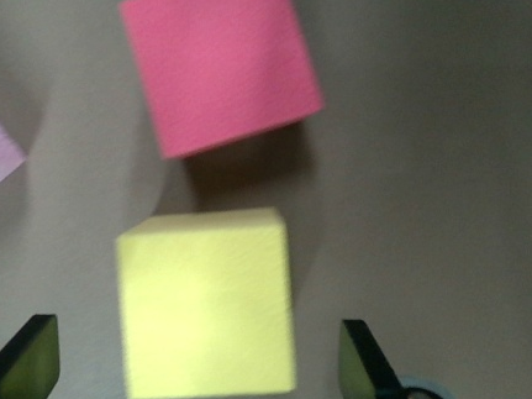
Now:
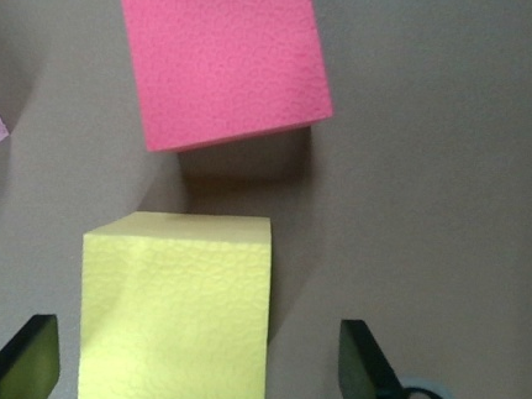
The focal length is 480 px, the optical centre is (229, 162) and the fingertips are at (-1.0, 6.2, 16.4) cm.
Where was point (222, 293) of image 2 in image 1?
[242, 275]
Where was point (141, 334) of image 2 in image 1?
[176, 320]
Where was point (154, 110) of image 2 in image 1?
[165, 122]
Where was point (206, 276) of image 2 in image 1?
[227, 261]
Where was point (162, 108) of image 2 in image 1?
[171, 119]
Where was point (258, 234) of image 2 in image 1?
[268, 220]
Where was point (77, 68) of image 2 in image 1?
[81, 93]
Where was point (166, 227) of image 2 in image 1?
[186, 224]
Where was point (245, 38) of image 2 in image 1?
[238, 51]
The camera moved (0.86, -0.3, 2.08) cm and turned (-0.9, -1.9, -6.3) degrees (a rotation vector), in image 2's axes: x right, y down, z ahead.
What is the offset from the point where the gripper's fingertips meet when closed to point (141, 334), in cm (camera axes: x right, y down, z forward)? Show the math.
Match in image 1: (176, 320)
Lens distortion: small
With the camera's turn undone = (176, 320) rotated by (0.9, 1.9, 6.3) degrees = (176, 305)
Shift in x = 176 − 141 = 35 px
Pixels from centre = 176 − 229 = -53 px
Depth = (focal length × move right − pixels from centre × move ahead) ÷ shift = (480 × 0.86 − (-53) × 2.08) ÷ 35 = (412.8 − (-110.24)) ÷ 35 = 523.04 ÷ 35 = 14.9 cm
Right of the camera = (x − centre x) × depth ÷ focal length = (141 − 229) × 14.9 ÷ 480 = -2.7 cm
Down from the camera = (y − centre y) × depth ÷ focal length = (334 − 162) × 14.9 ÷ 480 = 5.3 cm
Offset = (right, down, depth) − fingertips = (-2.7, 5.3, 14.9) − (-1.0, 6.2, 16.4) = (-1.7, -0.9, -1.5) cm
Between the fingers? maybe
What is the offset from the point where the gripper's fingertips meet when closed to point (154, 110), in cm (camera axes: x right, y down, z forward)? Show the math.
Match in image 1: (165, 122)
Lens distortion: small
With the camera's turn undone = (165, 122) rotated by (0.9, 1.9, 6.3) degrees = (186, 109)
Shift in x = 186 − 154 = 32 px
Pixels from centre = 186 − 229 = -43 px
Depth = (focal length × move right − pixels from centre × move ahead) ÷ shift = (480 × 0.86 − (-43) × 2.08) ÷ 32 = (412.8 − (-89.44)) ÷ 32 = 502.24 ÷ 32 = 15.7 cm
Right of the camera = (x − centre x) × depth ÷ focal length = (154 − 229) × 15.7 ÷ 480 = -2.5 cm
Down from the camera = (y − centre y) × depth ÷ focal length = (110 − 162) × 15.7 ÷ 480 = -1.7 cm
Offset = (right, down, depth) − fingertips = (-2.5, -1.7, 15.7) − (-1.0, 6.2, 16.4) = (-1.5, -7.9, -0.7) cm
Between the fingers? no
